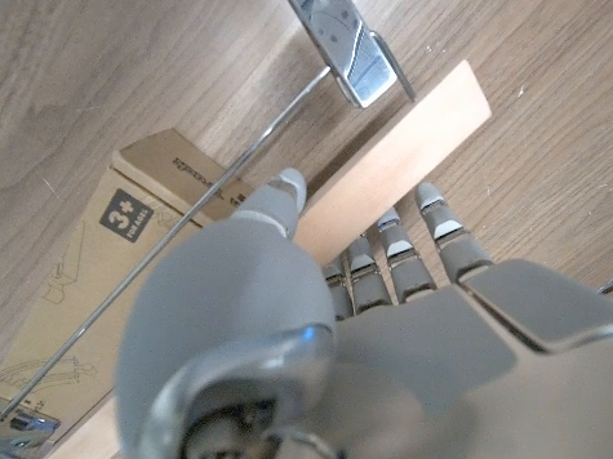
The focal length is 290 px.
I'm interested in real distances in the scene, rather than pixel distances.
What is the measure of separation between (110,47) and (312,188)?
13.9cm

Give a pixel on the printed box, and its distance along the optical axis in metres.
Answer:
(84, 255), 0.157 metres

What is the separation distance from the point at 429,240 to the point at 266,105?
0.158 m

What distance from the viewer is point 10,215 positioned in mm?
222

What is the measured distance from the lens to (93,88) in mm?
188

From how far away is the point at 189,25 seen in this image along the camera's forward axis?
0.174 metres

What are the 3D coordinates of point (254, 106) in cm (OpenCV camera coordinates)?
(-3.2, -7.2, 19.1)

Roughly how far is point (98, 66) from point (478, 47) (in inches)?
9.08

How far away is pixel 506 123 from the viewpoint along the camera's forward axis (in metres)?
0.194

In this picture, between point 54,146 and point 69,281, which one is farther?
point 54,146

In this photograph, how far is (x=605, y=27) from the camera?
0.169m

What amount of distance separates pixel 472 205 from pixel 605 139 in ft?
0.351

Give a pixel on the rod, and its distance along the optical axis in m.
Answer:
[187,217], 0.151 m

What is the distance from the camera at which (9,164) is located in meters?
0.207

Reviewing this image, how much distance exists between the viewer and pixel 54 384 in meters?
0.196

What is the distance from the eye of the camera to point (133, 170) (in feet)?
0.462

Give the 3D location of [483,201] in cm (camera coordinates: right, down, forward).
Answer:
(14.4, -2.1, 21.9)

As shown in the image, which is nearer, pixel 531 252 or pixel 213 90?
pixel 213 90

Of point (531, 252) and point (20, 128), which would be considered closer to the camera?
point (20, 128)
